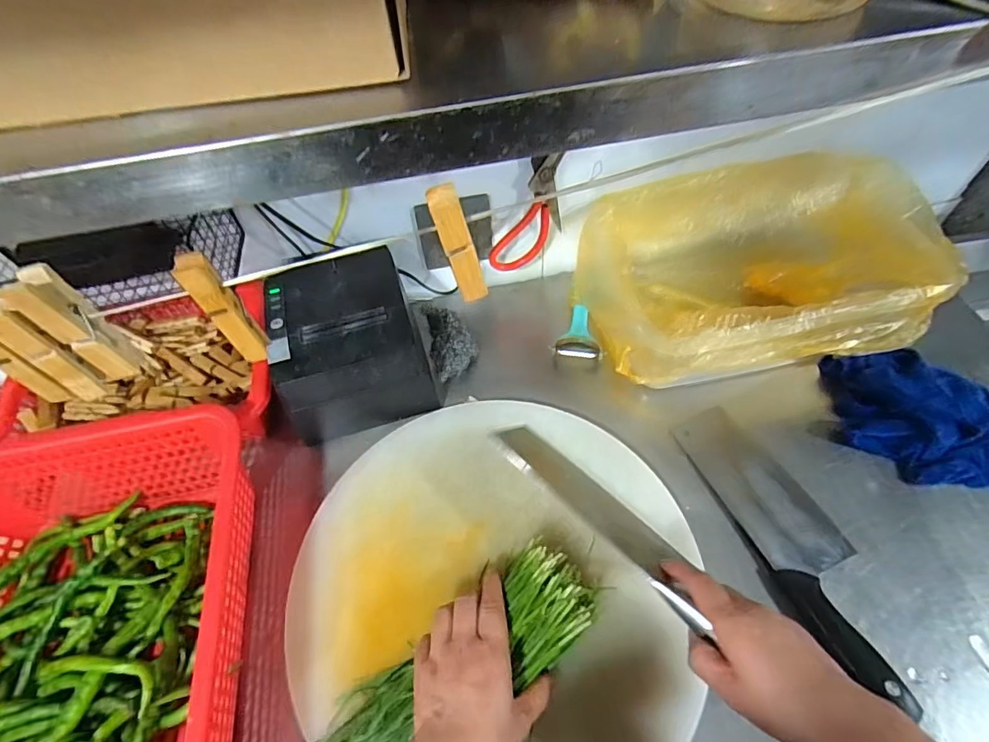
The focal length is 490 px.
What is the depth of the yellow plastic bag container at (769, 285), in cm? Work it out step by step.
Endpoints: (575, 299), (951, 240)
Physical span ≈ 43.7 cm
Span in pixels = √((951 − 575)² + (299 − 240)²) = 381 px
Depth = focal length × physical span / span in pixels = 490 × 43.7 / 381 = 56.2 cm
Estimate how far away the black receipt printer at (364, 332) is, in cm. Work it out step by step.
Endpoints: (332, 253), (380, 424)
Physical span ≈ 19.9 cm
Span in pixels = √((380 − 332)² + (424 − 253)²) = 178 px
Depth = focal length × physical span / span in pixels = 490 × 19.9 / 178 = 54.8 cm
